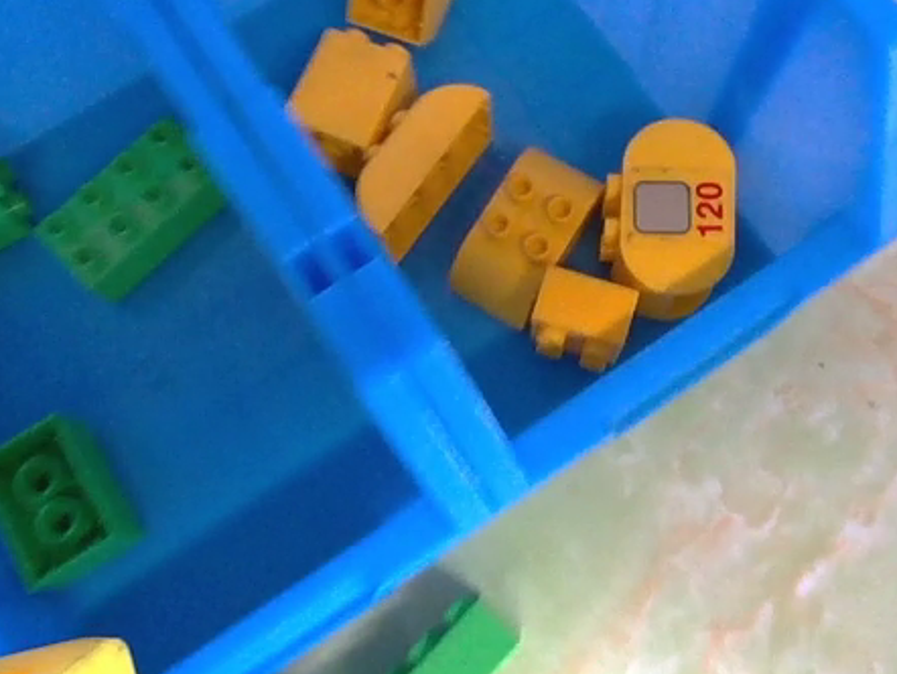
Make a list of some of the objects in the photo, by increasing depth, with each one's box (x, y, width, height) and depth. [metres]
orange toy brick: [532, 266, 107, 106], 0.262 m
orange toy brick: [601, 118, 136, 203], 0.267 m
orange toy brick: [357, 83, 136, 179], 0.273 m
orange toy brick: [288, 28, 128, 149], 0.278 m
green toy brick: [39, 120, 186, 180], 0.280 m
orange toy brick: [448, 148, 155, 181], 0.282 m

